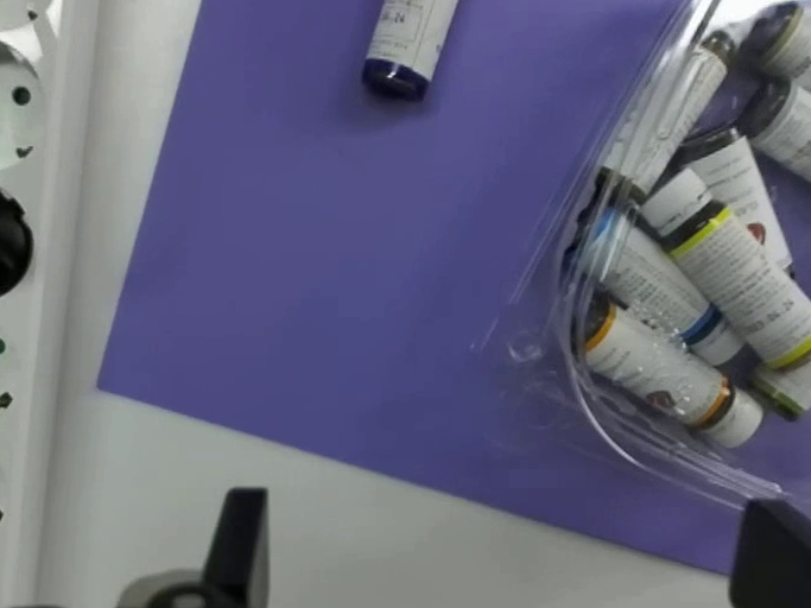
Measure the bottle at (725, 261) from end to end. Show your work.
Real size: about 7.8 cm
Edges: (661, 187), (809, 358)
Apparent size = sqrt((809 - 661)^2 + (358 - 187)^2) = 226 px
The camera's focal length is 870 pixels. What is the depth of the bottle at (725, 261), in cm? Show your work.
Depth = focal length * real size / apparent size = 870 * 7.8 / 226 = 30.0 cm
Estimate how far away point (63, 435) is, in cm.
33.4
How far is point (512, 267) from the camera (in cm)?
33.4
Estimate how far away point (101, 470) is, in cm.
33.8
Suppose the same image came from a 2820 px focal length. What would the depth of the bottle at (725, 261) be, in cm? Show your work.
Depth = focal length * real size / apparent size = 2820 * 7.8 / 226 = 97.3 cm
